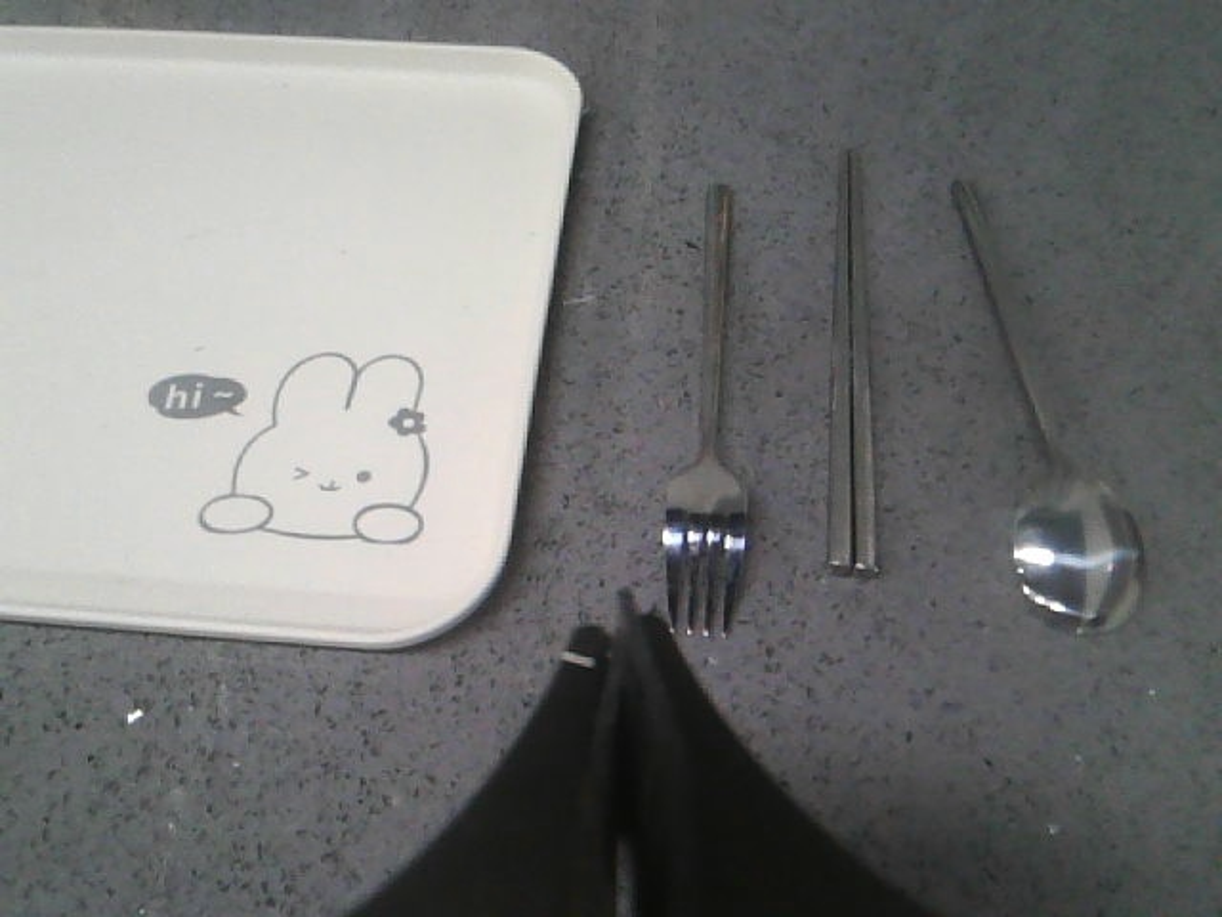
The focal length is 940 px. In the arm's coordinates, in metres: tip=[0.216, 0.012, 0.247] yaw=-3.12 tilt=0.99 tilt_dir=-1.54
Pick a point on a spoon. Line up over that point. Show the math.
Spoon: pixel (1079, 564)
Going straight down, the gripper lands at: (639, 905)
Offset right in the picture ≈ 0.129 m
Offset up in the picture ≈ 0.086 m
Picture right, in the arm's axes = (cos(yaw), sin(yaw)) = (cos(-3.12), sin(-3.12)) = (-1.000, -0.022)
Picture up, in the arm's axes = (-sin(yaw), cos(yaw)) = (0.022, -1.000)
Move = offset right × picture right + offset up × picture up = 0.129 × (-1.000, -0.022) + 0.086 × (0.022, -1.000) = (-0.127, -0.089) m
New position = tip + move = (0.216, 0.012) + (-0.127, -0.089) = (0.089, -0.077) m
Distance to move = √((-0.127)² + (-0.089)²) = 0.155 m
Already lined up (within 0.02 m)? 0.155 ≥ 0.02, so no
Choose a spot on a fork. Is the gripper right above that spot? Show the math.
Fork: pixel (707, 497)
Going straight down, the gripper lands at: (639, 905)
Offset right in the picture ≈ 0.023 m
Offset up in the picture ≈ 0.110 m
Picture right, in the arm's axes = (cos(yaw), sin(yaw)) = (cos(-3.12), sin(-3.12)) = (-1.000, -0.022)
Picture up, in the arm's axes = (-sin(yaw), cos(yaw)) = (0.022, -1.000)
Move = offset right × picture right + offset up × picture up = 0.023 × (-1.000, -0.022) + 0.110 × (0.022, -1.000) = (-0.021, -0.111) m
New position = tip + move = (0.216, 0.012) + (-0.021, -0.111) = (0.195, -0.099) m
Distance to move = √((-0.021)² + (-0.111)²) = 0.113 m
Lined up (within 0.02 m)? 0.113 ≥ 0.02, so no
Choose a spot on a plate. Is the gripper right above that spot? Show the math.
Plate: pixel (277, 247)
Going straight down, the gripper lands at: (639, 905)
Offset right in the picture ≈ -0.127 m
Offset up in the picture ≈ 0.220 m
Picture right, in the arm's axes = (cos(yaw), sin(yaw)) = (cos(-3.12), sin(-3.12)) = (-1.000, -0.022)
Picture up, in the arm's axes = (-sin(yaw), cos(yaw)) = (0.022, -1.000)
Move = offset right × picture right + offset up × picture up = -0.127 × (-1.000, -0.022) + 0.220 × (0.022, -1.000) = (0.132, -0.217) m
New position = tip + move = (0.216, 0.012) + (0.132, -0.217) = (0.348, -0.205) m
Distance to move = √(0.132² + (-0.217)²) = 0.254 m
Lined up (within 0.02 m)? 0.254 ≥ 0.02, so no
